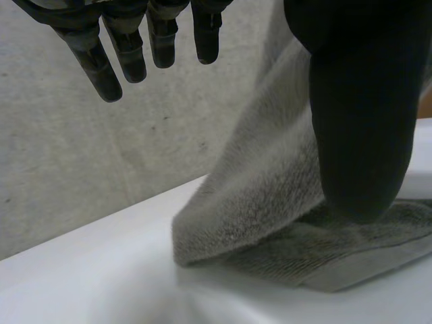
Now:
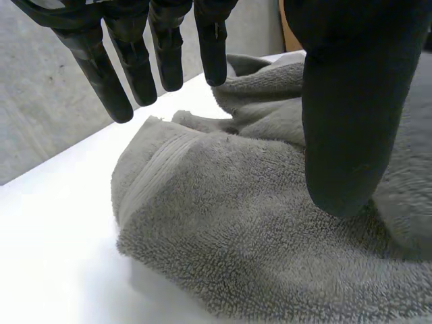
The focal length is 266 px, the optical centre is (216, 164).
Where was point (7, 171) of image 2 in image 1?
[96, 209]
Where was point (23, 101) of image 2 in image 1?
[126, 147]
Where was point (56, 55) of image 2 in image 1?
[163, 108]
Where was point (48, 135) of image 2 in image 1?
[139, 181]
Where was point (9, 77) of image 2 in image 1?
[120, 125]
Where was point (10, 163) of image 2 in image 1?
[101, 202]
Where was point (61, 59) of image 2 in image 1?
[166, 111]
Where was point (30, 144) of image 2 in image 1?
[122, 187]
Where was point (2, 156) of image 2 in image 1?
[96, 195]
